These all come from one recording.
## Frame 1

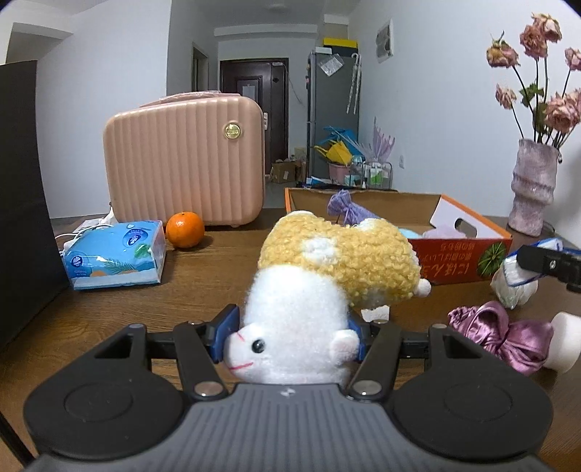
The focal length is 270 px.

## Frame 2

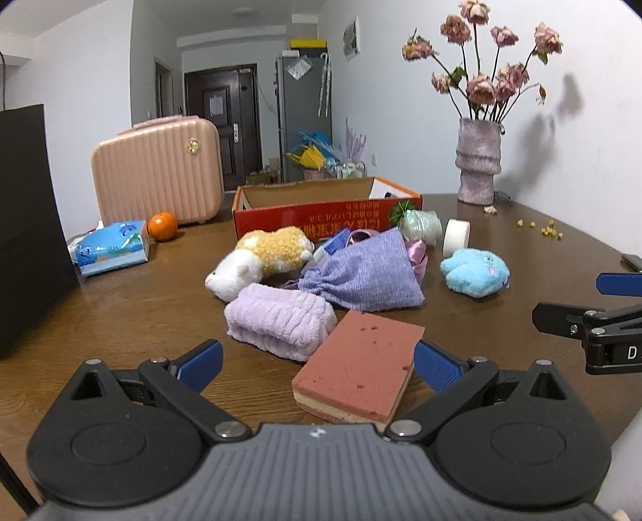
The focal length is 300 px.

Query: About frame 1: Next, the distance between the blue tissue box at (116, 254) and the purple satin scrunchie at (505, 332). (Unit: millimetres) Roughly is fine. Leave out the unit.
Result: 434
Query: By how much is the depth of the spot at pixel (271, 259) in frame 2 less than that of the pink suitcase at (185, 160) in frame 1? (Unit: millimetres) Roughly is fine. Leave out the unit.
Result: 63
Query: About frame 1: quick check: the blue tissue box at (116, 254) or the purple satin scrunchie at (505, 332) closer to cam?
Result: purple satin scrunchie
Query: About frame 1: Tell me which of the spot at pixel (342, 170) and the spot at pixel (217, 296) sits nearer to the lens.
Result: spot at pixel (217, 296)
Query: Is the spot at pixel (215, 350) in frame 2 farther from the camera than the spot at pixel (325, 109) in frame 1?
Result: No.
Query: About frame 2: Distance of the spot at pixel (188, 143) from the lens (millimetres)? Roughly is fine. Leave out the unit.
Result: 546
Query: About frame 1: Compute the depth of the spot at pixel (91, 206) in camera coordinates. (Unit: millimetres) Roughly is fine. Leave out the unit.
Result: 2544
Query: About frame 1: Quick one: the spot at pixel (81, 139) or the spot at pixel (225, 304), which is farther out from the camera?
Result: spot at pixel (81, 139)
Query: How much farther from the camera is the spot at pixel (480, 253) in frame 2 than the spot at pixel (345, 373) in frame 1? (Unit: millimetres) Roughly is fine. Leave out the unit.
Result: 247
